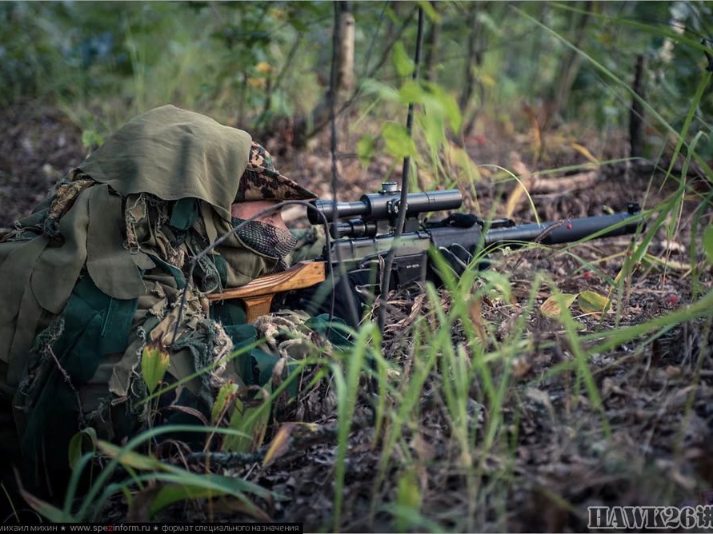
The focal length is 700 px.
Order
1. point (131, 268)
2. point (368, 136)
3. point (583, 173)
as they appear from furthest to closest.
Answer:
point (583, 173), point (131, 268), point (368, 136)

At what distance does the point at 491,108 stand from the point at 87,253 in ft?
17.9

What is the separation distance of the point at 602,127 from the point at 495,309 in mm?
4338

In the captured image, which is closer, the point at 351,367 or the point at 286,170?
the point at 351,367

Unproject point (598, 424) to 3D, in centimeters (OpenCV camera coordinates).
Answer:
(66, 43, 190)

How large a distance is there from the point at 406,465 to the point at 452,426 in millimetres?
160

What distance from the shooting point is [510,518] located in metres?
1.69

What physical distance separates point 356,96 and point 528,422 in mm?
2360

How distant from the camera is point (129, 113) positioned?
5914 millimetres

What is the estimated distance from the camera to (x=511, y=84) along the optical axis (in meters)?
8.03

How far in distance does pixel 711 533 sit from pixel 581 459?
1.09 feet

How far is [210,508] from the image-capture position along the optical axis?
1.92 metres

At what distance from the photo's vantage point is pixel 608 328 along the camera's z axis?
2.67 metres

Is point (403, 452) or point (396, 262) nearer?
point (403, 452)

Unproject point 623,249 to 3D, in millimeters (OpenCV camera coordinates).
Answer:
(1512, -97, 3961)

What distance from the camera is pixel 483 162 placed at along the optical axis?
5461 millimetres

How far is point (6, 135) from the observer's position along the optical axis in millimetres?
5702

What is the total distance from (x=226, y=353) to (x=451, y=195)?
4.14ft

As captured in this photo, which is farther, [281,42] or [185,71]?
[185,71]

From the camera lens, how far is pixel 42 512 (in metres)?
1.94

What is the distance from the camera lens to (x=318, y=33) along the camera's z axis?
849 centimetres

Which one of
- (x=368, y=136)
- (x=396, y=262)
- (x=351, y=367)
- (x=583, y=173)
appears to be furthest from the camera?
(x=583, y=173)

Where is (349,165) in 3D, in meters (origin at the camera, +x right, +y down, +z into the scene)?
(-0.05, -0.76, 5.27)
